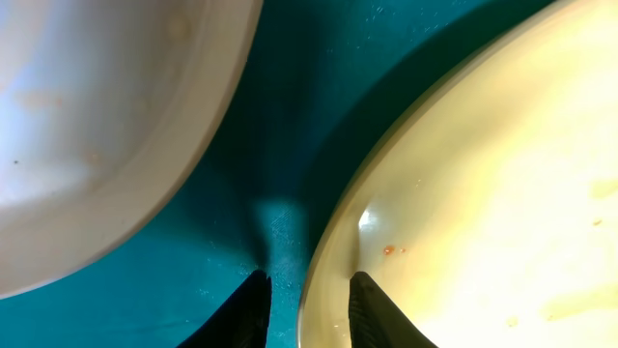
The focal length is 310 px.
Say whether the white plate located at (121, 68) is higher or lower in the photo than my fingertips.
higher
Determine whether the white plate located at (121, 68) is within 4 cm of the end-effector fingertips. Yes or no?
no
